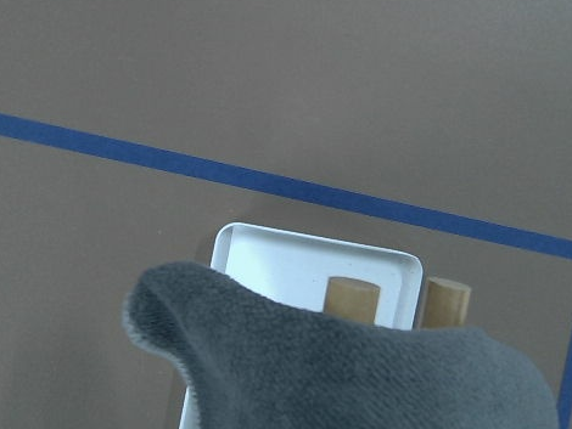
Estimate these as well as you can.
- Estimate depth: the spot at pixel (362,304).
- 15.4 centimetres
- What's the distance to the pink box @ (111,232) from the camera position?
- no pink box in this image
